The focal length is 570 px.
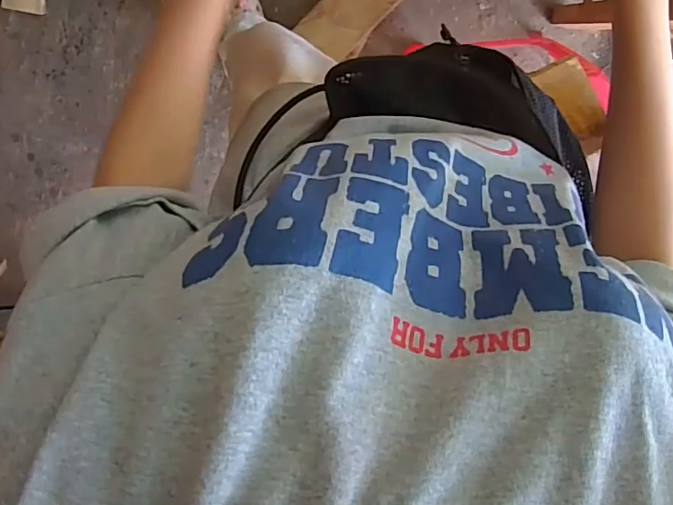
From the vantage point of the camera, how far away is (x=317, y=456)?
182mm

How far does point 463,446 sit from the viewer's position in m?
0.193

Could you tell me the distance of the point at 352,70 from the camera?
40.7cm

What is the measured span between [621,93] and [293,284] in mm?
279

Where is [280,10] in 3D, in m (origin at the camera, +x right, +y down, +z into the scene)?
(-0.123, -0.545, 1.192)

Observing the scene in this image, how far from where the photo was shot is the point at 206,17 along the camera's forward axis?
1.146 ft

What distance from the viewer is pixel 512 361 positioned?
8.34 inches

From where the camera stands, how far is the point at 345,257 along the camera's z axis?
0.221 m

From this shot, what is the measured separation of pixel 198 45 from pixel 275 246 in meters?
0.204

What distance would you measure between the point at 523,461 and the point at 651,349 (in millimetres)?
81

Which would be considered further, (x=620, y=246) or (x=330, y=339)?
(x=620, y=246)

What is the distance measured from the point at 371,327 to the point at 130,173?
8.32 inches

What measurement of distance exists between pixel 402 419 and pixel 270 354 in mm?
55

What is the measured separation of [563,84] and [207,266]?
2.250ft

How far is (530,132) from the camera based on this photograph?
385 millimetres

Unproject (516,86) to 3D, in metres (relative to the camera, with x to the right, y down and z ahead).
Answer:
(0.136, -0.121, 0.393)

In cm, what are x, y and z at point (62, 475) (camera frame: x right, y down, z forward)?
(-9.3, 7.9, 16.8)

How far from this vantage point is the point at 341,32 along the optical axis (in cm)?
119.0

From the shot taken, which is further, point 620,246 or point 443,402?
point 620,246

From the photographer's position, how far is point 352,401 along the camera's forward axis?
0.640ft
